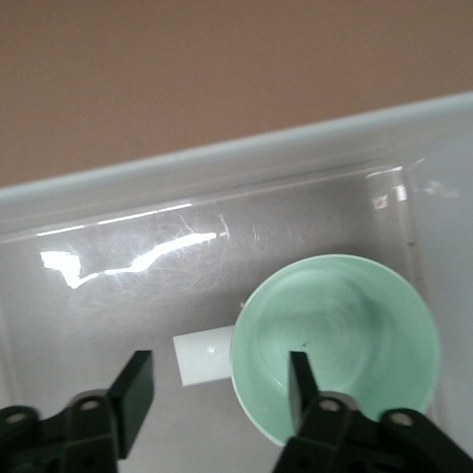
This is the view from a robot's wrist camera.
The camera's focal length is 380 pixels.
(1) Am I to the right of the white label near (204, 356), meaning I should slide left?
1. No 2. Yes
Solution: 2
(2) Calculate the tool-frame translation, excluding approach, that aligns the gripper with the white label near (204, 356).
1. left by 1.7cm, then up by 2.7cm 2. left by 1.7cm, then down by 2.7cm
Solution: 2
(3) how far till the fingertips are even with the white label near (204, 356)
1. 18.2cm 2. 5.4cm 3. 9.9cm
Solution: 3
